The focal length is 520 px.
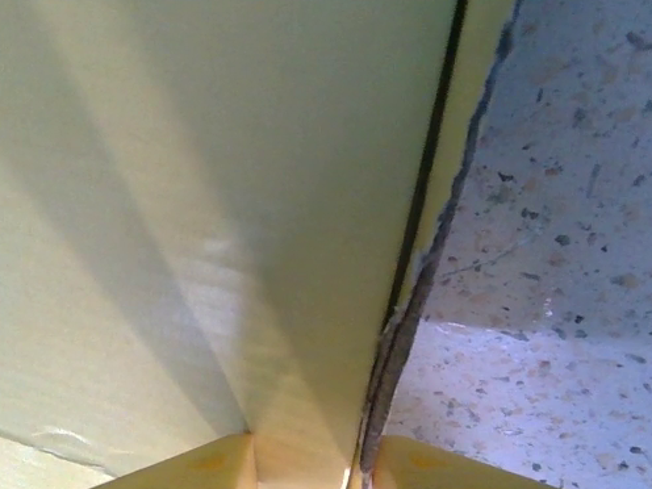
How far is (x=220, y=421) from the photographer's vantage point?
96 millimetres

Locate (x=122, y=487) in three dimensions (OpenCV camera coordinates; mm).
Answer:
(-28, 34, 69)

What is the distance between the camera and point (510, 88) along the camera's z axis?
8.6 cm

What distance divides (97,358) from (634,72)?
107 millimetres

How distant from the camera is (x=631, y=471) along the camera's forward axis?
0.112 m

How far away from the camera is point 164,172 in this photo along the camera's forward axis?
0.091 m

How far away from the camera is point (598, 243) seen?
9.3 centimetres

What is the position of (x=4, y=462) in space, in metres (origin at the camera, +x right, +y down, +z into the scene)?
(-0.078, 0.052, 0.118)

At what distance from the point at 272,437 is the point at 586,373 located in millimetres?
65

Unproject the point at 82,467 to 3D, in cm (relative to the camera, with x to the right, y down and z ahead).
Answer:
(-5.4, 5.0, 11.0)

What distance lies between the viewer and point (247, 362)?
0.297 feet

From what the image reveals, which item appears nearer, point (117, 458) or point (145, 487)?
point (145, 487)

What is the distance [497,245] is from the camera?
0.098 metres

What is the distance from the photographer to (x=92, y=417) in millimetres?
105

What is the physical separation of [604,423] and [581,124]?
65 millimetres

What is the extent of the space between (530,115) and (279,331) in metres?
0.055

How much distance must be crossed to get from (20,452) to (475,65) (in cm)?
12.5

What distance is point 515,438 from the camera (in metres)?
0.117

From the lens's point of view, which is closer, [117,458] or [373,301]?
[373,301]
